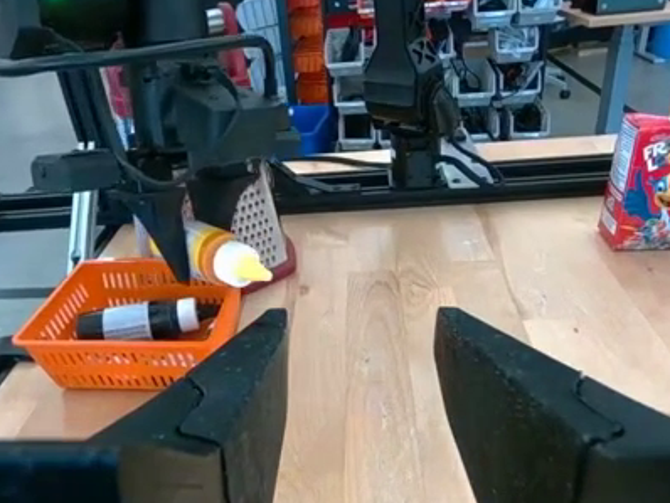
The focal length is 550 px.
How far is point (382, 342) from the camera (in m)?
0.43
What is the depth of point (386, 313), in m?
0.46
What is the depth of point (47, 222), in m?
0.67
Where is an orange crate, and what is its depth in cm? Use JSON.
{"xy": [86, 365], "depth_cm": 39.2}
